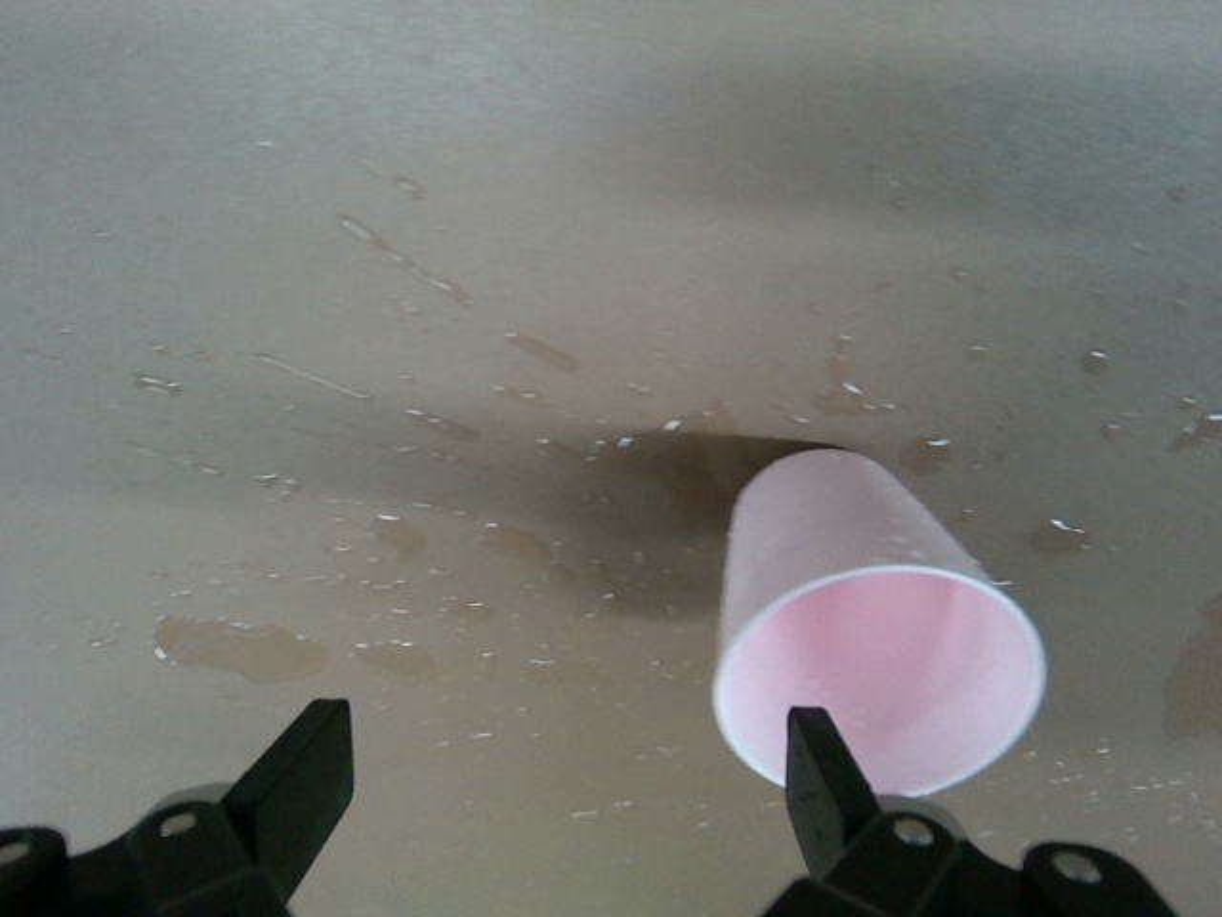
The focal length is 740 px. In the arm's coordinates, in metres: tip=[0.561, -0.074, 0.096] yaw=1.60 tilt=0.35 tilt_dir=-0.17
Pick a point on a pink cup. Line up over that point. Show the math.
Pink cup: pixel (944, 663)
Going straight down, the gripper lands at: (607, 517)
Gap right in the picture ≈ 0.098 m
Gap up in the picture ≈ -0.012 m
Picture right, in the arm's axes = (cos(yaw), sin(yaw)) = (cos(1.60), sin(1.60)) = (-0.029, 1.000)
Picture up, in the arm's axes = (-sin(yaw), cos(yaw)) = (-1.000, -0.029)
Move = gap right * picture right + gap up * picture up = 0.098 * (-0.029, 1.000) + (-0.012) * (-1.000, -0.029) = (0.009, 0.098) m
Target = tip + move = (0.561, -0.074) + (0.009, 0.098) = (0.570, 0.024) m
Length of the move = sqrt(0.009^2 + 0.098^2) = 0.098 m
Lined up before moving (within 0.02 m)? 0.098 >= 0.02, so no
